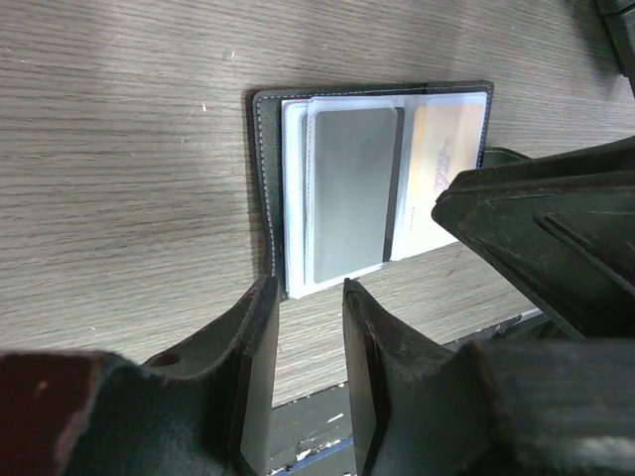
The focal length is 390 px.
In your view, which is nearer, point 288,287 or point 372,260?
point 288,287

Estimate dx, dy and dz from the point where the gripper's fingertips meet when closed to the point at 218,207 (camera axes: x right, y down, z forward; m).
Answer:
(-0.041, -0.033, 0.023)

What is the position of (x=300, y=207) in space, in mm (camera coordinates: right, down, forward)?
(-9, -15, 182)

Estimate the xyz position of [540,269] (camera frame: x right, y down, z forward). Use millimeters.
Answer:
(81, 11, 140)

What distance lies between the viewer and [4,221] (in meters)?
0.132

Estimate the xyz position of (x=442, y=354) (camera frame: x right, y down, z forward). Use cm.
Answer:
(2.4, 2.2, 7.4)

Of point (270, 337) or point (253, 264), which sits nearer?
point (270, 337)

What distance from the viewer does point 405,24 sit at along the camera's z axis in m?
0.189

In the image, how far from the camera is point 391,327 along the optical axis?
9.3 centimetres

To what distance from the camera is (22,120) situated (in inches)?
4.90

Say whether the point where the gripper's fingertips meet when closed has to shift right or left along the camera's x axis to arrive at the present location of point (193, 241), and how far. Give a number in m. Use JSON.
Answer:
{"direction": "left", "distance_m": 0.051}

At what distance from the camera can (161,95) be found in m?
0.143

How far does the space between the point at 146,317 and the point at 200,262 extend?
0.034m

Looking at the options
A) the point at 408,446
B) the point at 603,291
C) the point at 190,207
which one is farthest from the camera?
the point at 190,207

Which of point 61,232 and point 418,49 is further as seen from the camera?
point 418,49

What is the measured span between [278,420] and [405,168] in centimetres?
17.4

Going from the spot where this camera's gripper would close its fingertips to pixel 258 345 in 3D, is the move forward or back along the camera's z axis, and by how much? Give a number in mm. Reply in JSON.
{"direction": "back", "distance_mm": 63}

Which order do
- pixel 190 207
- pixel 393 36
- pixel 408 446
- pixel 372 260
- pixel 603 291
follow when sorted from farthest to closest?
pixel 372 260 > pixel 393 36 > pixel 190 207 > pixel 603 291 > pixel 408 446

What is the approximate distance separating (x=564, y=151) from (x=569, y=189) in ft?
0.742

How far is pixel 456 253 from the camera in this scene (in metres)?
0.285

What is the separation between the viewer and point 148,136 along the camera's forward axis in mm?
146

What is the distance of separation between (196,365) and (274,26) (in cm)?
14.0

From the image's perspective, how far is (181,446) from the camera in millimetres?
48

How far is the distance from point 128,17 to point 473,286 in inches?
11.35

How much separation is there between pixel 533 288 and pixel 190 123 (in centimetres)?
14.4

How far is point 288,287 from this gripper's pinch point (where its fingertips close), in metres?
0.051

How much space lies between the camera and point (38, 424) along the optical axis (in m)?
0.030
